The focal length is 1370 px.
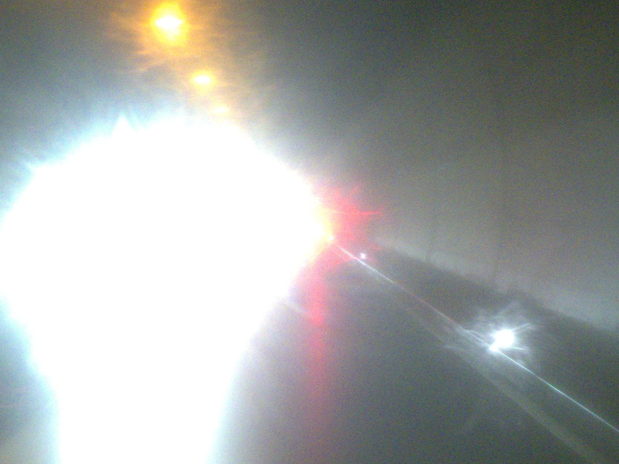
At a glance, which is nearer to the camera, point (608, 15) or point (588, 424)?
point (588, 424)

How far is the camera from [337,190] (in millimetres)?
29057

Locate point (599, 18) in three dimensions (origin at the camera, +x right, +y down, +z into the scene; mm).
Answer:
(3258, -2381, 15400)

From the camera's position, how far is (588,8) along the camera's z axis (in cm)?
1560

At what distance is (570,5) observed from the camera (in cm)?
1623

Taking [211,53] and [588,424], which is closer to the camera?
[588,424]

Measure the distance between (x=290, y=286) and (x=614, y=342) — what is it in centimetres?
1559

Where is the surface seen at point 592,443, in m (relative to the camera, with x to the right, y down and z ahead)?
(1.90, 1.41, 9.23)

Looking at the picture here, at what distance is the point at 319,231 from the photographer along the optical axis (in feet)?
95.8

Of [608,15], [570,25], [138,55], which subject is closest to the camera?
[608,15]

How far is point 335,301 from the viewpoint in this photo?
1148 inches

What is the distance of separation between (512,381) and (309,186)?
56.7 feet

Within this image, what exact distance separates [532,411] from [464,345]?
493 centimetres

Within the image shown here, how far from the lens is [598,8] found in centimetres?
1541

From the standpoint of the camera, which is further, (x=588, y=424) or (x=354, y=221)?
(x=354, y=221)

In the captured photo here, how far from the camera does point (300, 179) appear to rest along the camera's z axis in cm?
2901

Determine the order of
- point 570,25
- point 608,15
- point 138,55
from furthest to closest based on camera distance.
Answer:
point 138,55, point 570,25, point 608,15

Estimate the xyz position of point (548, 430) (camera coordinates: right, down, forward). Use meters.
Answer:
(1.68, 1.38, 9.62)

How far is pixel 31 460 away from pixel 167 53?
2321 centimetres

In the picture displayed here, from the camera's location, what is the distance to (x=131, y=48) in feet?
101

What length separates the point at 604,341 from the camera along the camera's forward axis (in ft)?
46.9

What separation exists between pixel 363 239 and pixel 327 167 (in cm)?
171

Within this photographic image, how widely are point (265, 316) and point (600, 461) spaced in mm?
20804
